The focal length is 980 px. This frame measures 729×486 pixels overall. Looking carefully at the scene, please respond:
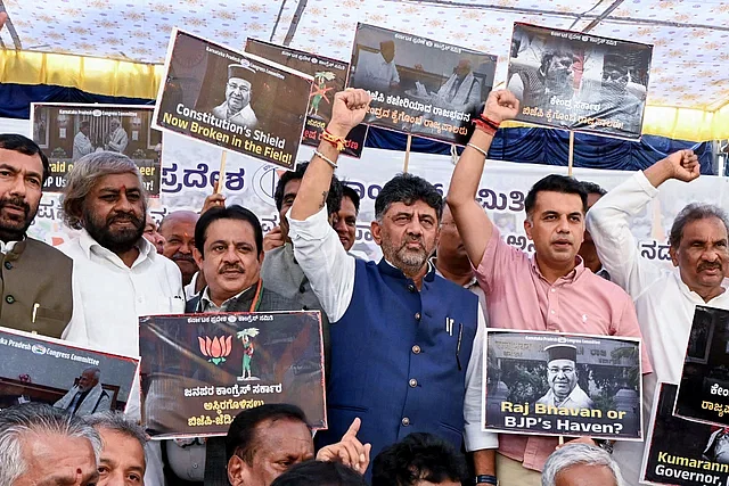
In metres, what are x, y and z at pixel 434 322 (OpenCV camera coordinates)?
(0.26, 0.30, 3.69)

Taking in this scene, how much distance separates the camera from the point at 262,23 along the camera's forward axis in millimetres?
8453

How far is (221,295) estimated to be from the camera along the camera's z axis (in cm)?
354

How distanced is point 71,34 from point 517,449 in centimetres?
678

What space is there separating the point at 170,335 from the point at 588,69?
239 centimetres

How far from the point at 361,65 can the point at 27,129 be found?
5287mm

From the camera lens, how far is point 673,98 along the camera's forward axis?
33.7 ft

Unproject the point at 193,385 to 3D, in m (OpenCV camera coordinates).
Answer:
(-0.57, 0.47, 3.22)

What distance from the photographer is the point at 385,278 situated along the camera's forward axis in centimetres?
379

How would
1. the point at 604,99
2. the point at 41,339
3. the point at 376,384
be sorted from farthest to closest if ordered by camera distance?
1. the point at 604,99
2. the point at 376,384
3. the point at 41,339

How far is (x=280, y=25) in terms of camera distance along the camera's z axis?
8508 mm

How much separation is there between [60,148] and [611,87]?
2801mm

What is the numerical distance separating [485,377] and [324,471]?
172 cm

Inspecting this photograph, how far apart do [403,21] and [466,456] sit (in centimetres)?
517

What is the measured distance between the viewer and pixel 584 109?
4484 millimetres

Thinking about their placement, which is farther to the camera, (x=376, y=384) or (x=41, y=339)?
(x=376, y=384)

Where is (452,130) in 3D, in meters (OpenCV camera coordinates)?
(0.39, -0.50, 4.34)

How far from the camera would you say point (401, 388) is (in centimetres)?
356

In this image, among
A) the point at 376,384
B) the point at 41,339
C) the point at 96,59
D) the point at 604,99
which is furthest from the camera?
the point at 96,59

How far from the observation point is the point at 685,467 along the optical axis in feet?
12.2

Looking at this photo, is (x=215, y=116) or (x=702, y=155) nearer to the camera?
(x=215, y=116)

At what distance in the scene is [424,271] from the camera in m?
3.84
